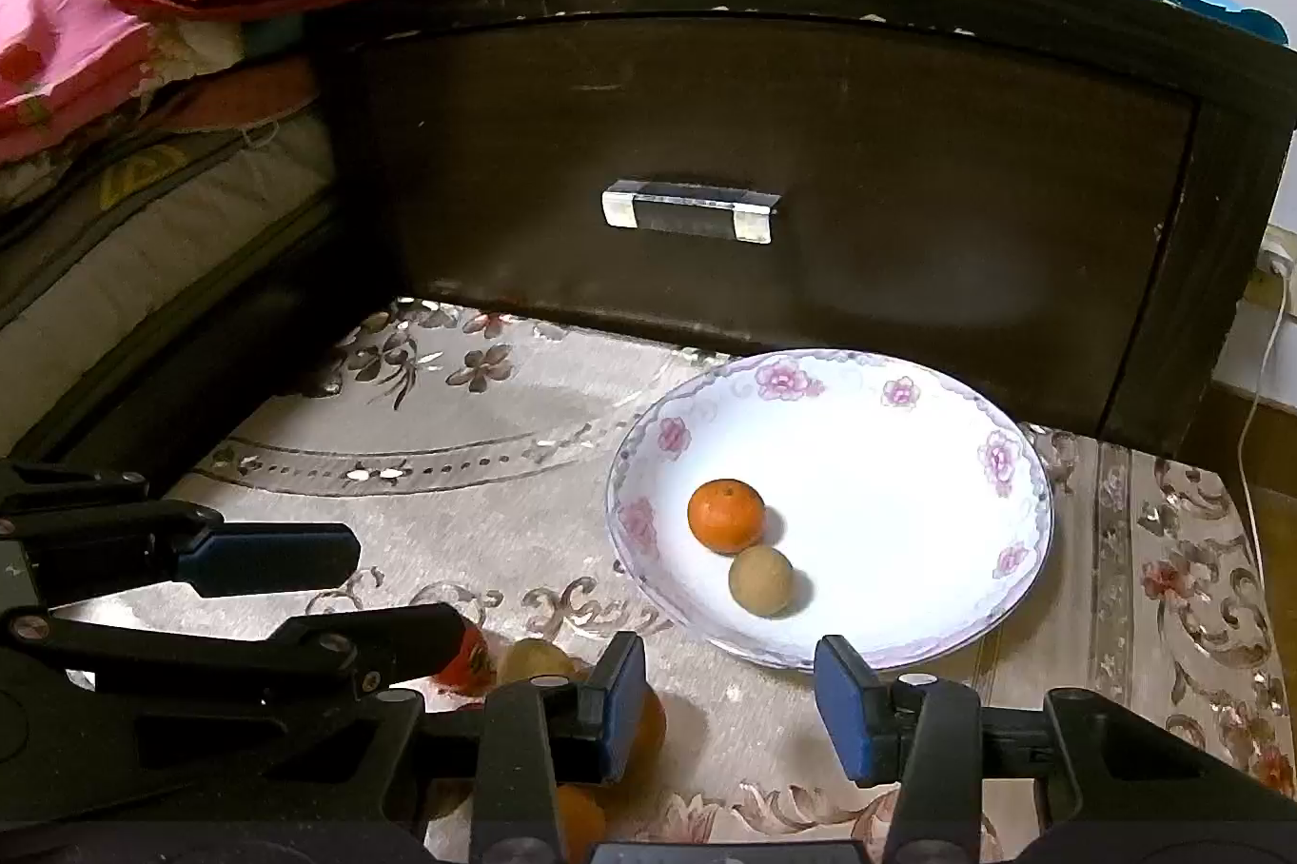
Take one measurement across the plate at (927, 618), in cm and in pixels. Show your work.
Actual span ≈ 17.5 cm
Edge pixels: (606, 510), (1051, 510)
Span in pixels = 1051 − 606 = 445 px
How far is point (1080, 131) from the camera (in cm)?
24.2
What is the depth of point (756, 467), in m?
0.321
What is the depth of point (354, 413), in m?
0.371
